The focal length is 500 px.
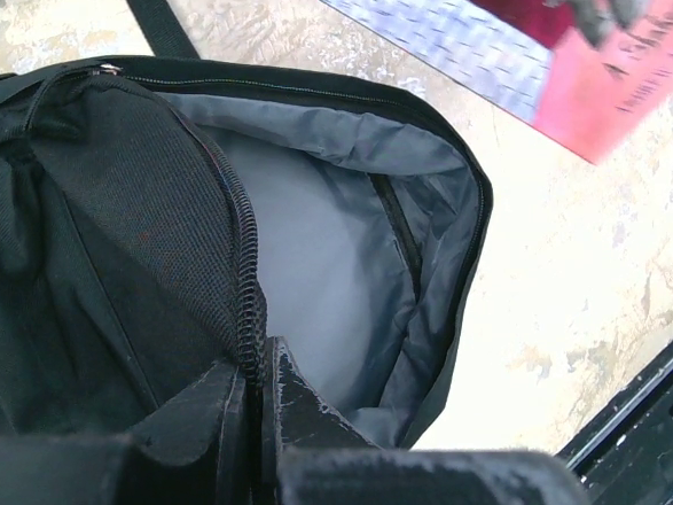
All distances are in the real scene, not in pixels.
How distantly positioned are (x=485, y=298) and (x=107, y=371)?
266 mm

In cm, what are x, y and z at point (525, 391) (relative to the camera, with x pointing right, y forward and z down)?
(14.1, 38.6, 10.5)

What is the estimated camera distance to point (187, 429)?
0.075 m

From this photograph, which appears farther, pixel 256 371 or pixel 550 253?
pixel 550 253

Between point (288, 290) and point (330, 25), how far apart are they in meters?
0.190

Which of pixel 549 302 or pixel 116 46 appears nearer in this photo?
pixel 116 46

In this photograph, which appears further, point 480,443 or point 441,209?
point 480,443

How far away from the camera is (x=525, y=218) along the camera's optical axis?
1.275ft

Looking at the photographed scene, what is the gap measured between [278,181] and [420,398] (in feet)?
0.541

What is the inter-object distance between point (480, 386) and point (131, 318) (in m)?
0.259

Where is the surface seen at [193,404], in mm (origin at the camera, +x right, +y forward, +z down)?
(-26, 87, 28)

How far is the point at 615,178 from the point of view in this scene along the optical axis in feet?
1.340

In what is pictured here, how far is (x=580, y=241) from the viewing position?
400 mm

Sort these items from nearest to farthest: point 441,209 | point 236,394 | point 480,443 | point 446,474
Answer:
1. point 446,474
2. point 236,394
3. point 441,209
4. point 480,443

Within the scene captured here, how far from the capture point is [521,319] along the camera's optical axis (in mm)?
386

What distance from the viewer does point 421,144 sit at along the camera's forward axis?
0.282 meters

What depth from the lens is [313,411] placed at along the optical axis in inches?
3.41

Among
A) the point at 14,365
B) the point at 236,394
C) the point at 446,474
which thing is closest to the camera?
the point at 446,474

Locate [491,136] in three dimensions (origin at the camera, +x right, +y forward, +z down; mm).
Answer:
(114, 383, -86)

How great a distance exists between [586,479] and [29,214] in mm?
427

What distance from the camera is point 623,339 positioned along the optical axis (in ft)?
1.339

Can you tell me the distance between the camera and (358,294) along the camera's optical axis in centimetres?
33.8

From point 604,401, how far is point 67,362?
0.387 meters
